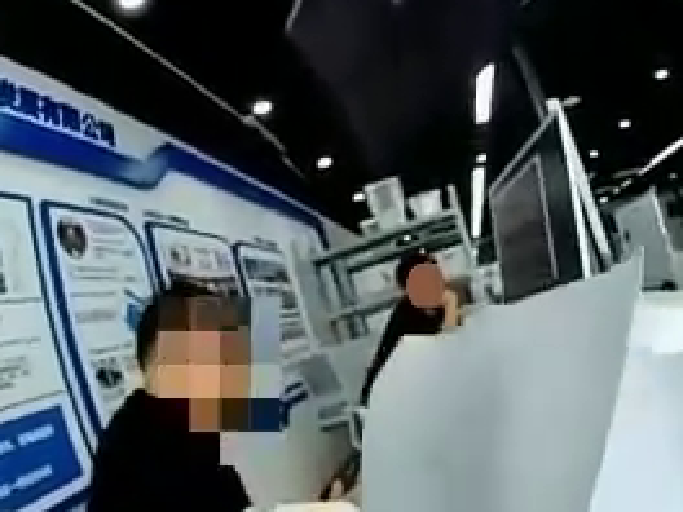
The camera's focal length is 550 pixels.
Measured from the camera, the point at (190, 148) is 345.3 cm away.
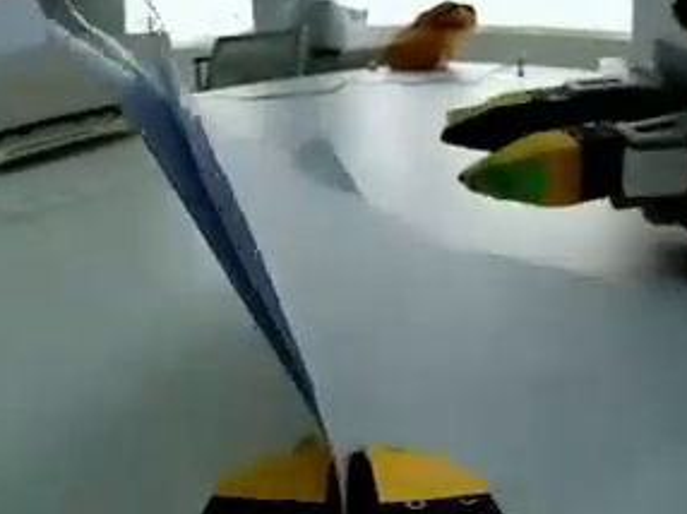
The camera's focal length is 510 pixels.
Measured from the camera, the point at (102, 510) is 11.5 cm away.
